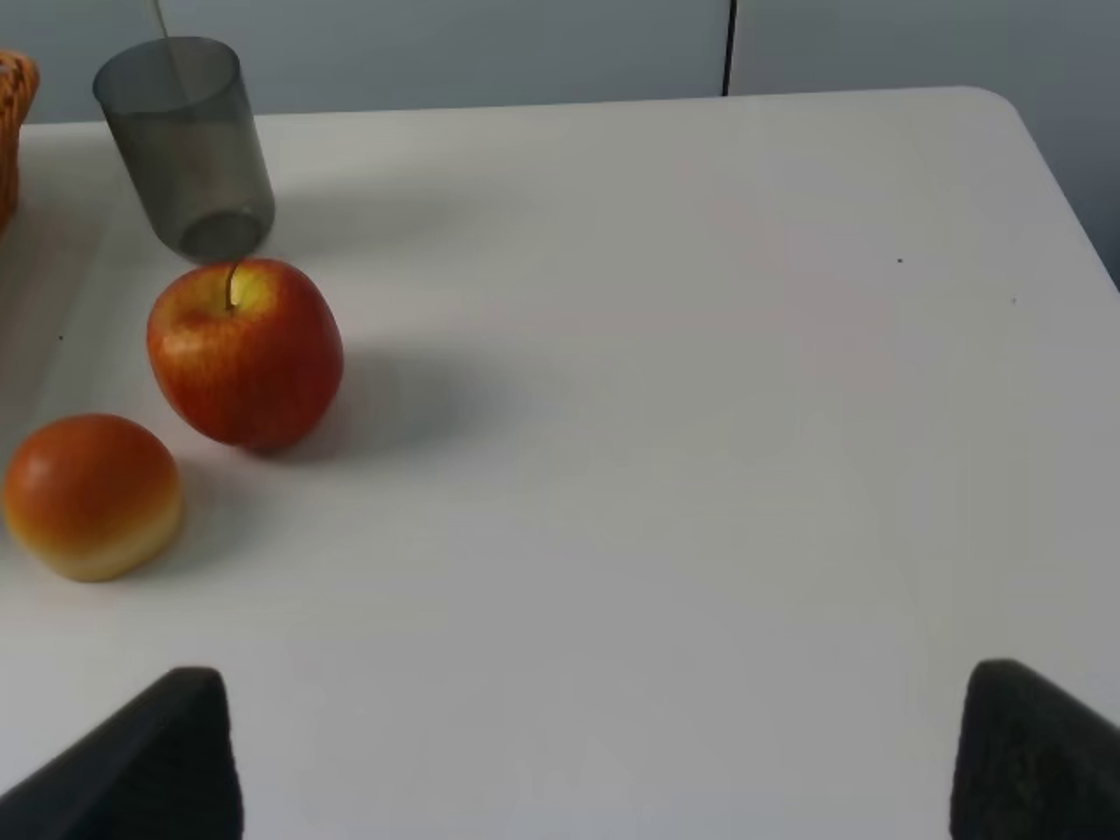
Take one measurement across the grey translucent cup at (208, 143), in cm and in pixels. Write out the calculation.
Actual size ≈ 6.4 cm
Endpoints: (129, 172), (254, 128)
Size in the image = √((254 − 129)² + (172 − 128)²) = 133 px
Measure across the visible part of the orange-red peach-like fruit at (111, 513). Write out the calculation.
Actual size ≈ 6.6 cm
Endpoints: (32, 434), (154, 557)
Size in the image = √((154 − 32)² + (557 − 434)²) = 173 px
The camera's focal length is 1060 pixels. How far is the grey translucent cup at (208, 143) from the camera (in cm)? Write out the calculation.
Distance = focal length × actual size ÷ size in the image = 1060 × 6.4 ÷ 133 = 51.0 cm
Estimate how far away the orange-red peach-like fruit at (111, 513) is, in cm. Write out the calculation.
Distance = focal length × actual size ÷ size in the image = 1060 × 6.6 ÷ 173 = 40.4 cm
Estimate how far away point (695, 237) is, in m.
0.566
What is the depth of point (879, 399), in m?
0.489
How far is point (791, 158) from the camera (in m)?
0.611
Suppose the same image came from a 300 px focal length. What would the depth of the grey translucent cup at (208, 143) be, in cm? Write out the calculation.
Distance = focal length × actual size ÷ size in the image = 300 × 6.4 ÷ 133 = 14.4 cm
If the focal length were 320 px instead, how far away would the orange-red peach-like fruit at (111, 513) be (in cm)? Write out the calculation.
Distance = focal length × actual size ÷ size in the image = 320 × 6.6 ÷ 173 = 12.2 cm
